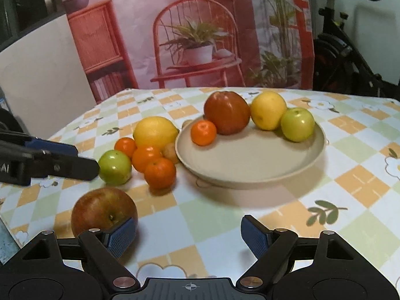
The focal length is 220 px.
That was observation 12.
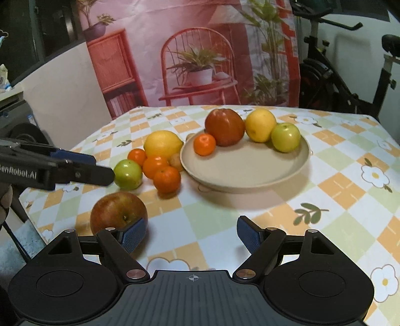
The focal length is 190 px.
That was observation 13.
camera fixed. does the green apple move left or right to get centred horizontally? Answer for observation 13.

Left

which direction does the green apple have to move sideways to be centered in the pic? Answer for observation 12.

Left

